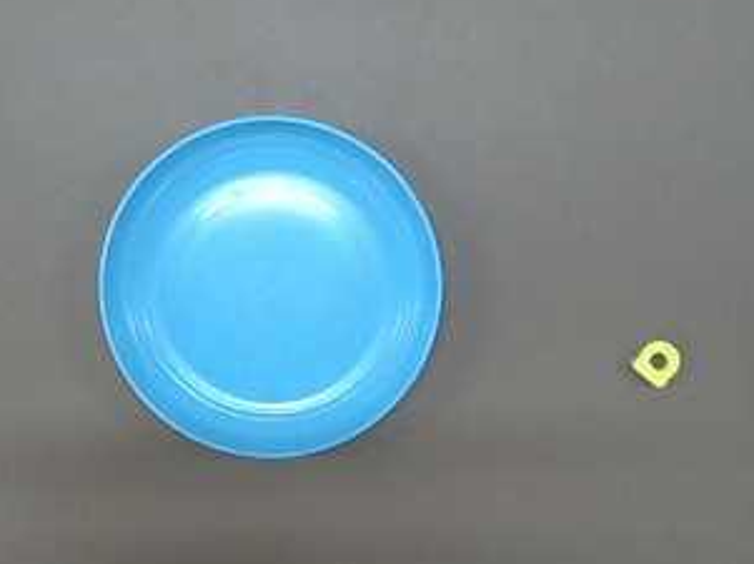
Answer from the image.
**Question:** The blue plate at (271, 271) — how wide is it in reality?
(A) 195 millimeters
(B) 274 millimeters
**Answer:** (A)

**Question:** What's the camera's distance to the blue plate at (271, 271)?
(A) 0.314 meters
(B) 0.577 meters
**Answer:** (B)

